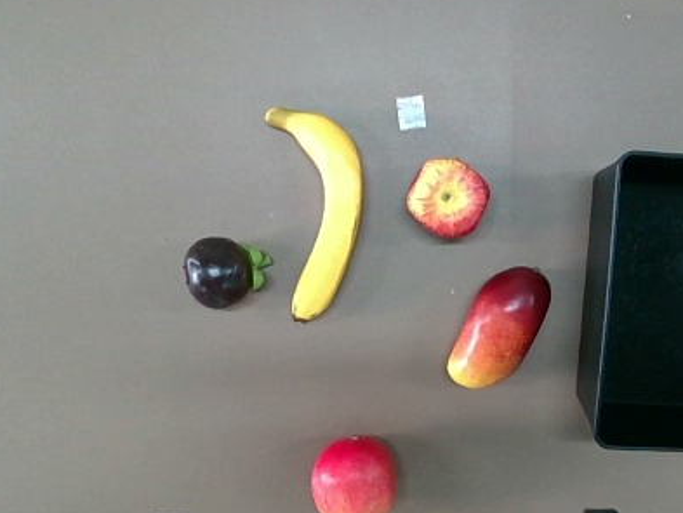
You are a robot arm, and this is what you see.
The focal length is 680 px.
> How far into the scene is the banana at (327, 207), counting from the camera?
59.5 centimetres
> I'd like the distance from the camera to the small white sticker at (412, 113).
61.1 centimetres
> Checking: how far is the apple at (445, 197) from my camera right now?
55.6 centimetres
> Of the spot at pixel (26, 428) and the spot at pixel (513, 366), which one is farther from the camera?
The spot at pixel (26, 428)
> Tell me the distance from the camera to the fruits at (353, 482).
58.1 centimetres
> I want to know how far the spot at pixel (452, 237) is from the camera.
56.7 centimetres
